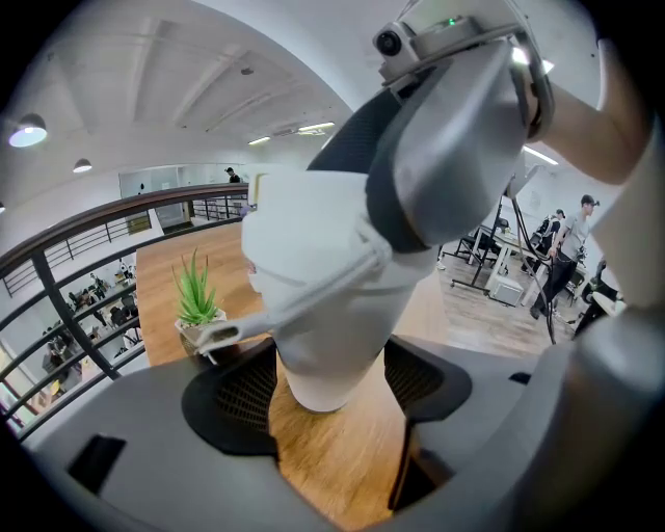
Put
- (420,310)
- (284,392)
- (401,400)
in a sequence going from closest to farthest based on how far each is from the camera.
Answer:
(401,400) → (284,392) → (420,310)

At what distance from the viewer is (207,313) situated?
0.153 m

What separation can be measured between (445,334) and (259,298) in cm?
33.0

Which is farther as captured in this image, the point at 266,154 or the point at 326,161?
the point at 266,154

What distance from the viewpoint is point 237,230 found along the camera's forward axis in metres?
0.679

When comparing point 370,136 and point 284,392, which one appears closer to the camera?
point 370,136

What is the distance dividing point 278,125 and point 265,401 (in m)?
5.732

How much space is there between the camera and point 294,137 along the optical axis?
4.151m

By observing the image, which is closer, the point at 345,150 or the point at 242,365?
the point at 242,365

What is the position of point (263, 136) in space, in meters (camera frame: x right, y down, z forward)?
(-2.244, -4.135, 4.072)

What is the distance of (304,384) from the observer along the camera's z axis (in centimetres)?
8.2

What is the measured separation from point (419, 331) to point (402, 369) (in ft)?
0.650

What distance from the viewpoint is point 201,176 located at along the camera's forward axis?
367.5 centimetres

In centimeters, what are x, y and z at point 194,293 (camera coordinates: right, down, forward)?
(-15.2, 3.4, 13.9)

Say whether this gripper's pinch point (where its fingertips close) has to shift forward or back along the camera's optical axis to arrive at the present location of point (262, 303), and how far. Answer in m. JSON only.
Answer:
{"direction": "forward", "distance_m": 0.149}

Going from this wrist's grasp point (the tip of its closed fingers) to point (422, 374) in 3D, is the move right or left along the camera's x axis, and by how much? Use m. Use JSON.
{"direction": "right", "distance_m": 0.028}

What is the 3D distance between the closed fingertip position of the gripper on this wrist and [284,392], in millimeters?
102

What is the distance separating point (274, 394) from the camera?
128 mm

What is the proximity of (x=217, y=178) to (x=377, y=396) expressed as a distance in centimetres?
624.1

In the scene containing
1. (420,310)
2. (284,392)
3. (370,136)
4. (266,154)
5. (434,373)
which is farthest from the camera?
(266,154)

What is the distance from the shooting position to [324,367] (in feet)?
0.218

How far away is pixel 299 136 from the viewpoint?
13.551 feet

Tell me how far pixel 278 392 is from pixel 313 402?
0.061m

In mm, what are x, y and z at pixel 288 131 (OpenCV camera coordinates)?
(-1353, -4076, 3929)

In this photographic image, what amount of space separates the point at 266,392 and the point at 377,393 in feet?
0.435

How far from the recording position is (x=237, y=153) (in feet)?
13.586

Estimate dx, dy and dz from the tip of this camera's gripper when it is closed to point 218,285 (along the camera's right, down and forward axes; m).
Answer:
(-0.247, -0.006, 0.178)
